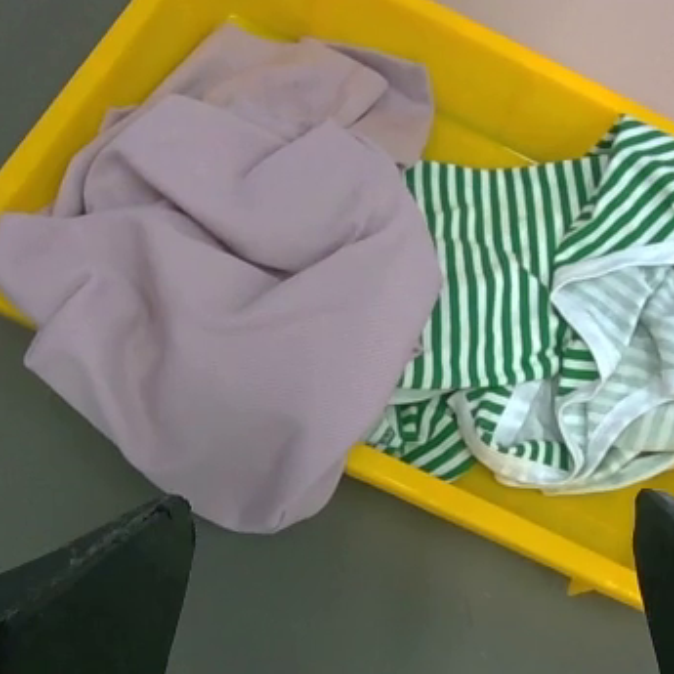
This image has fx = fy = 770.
Input: To drag the green-and-white striped cloth at [604, 333] away from the centre of the photo, which way should it be pulled, right or left?
Output: right
Input: To tow the green-and-white striped cloth at [604, 333] toward the nearer side edge of the picture, do you pull it right?
Output: yes
